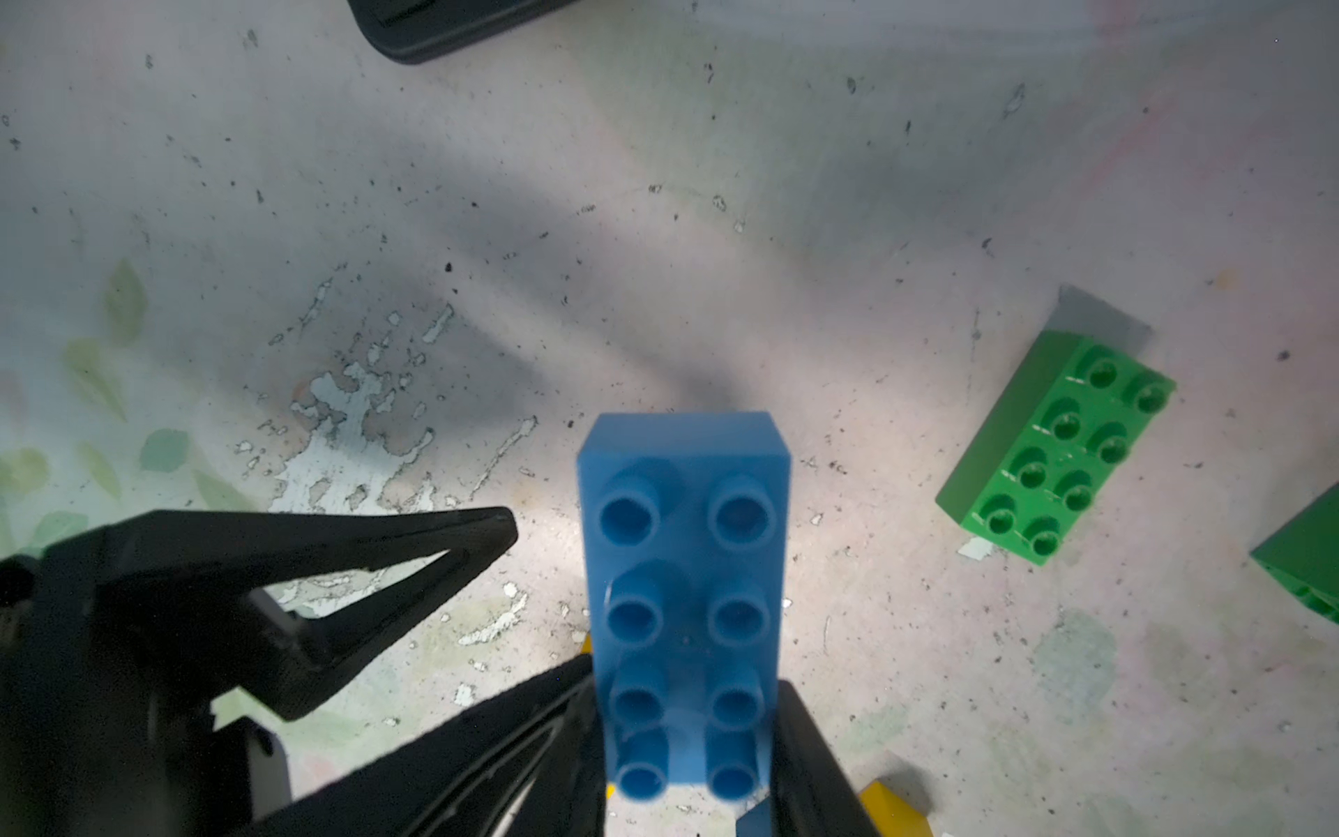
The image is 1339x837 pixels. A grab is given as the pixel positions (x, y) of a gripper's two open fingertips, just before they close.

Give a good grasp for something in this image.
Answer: [[911, 439], [1128, 487]]

